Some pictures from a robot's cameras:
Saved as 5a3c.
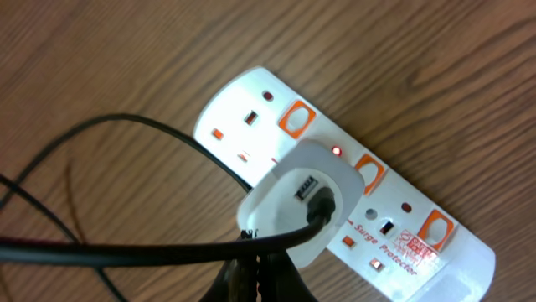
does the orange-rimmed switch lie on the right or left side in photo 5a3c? right
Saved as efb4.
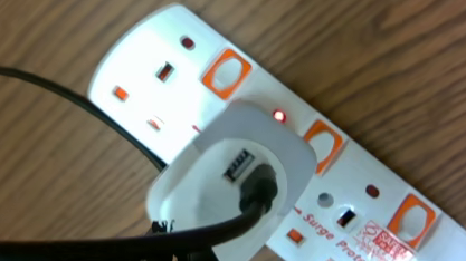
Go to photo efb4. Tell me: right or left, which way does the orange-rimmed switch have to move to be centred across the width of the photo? left
